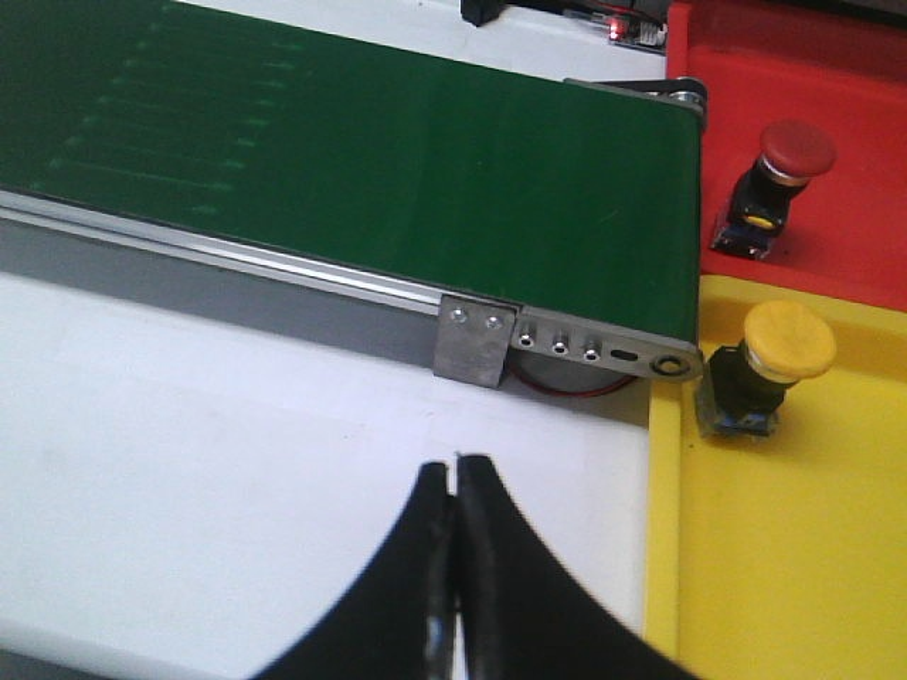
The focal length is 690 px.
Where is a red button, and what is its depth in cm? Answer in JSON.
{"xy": [798, 149], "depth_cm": 35.5}
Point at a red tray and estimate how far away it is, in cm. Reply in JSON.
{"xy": [770, 60], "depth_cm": 51.1}
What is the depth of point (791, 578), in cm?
31.0
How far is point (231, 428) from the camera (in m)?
0.332
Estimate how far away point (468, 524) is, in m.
0.091
